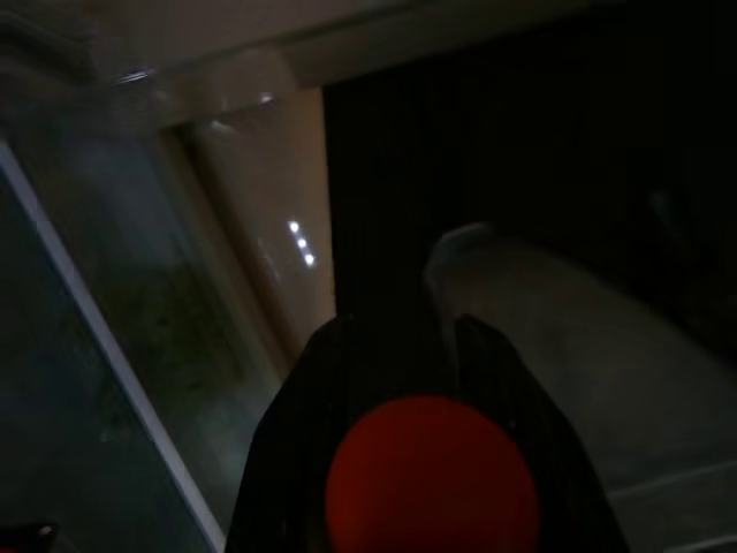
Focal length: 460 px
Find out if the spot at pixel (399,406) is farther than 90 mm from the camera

No.

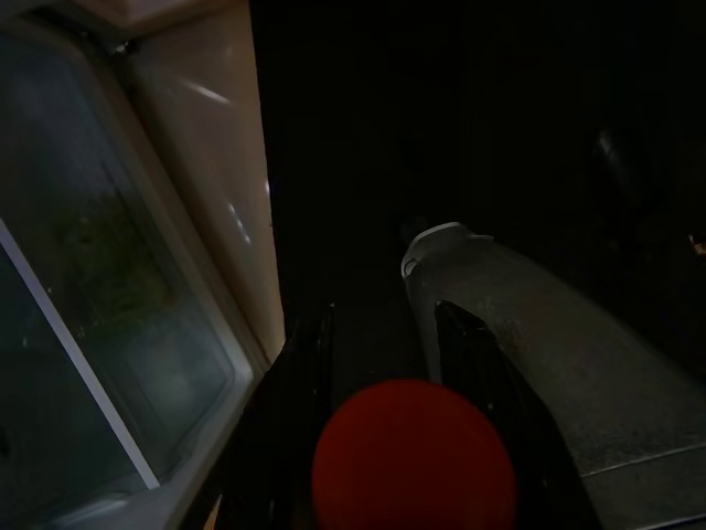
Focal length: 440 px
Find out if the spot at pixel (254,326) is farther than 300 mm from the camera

Yes.

